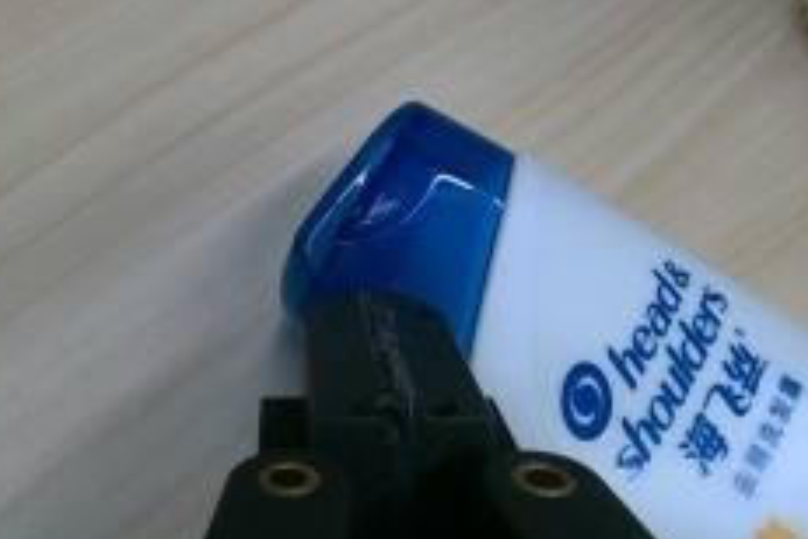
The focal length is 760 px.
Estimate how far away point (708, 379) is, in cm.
11.9
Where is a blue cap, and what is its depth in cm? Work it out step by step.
Position in the image: (397, 236)
Opposite edges: (318, 203), (491, 244)
Size in pixels = sqrt((491 - 318)**2 + (244 - 203)**2) = 178 px
True size ~ 2.4 cm
Distance from the camera = focal length * true size / size in pixels = 760 * 2.4 / 178 = 10.2 cm
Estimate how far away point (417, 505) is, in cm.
7.9
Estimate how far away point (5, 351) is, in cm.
13.1
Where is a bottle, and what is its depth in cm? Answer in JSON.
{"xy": [788, 470], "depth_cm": 10.7}
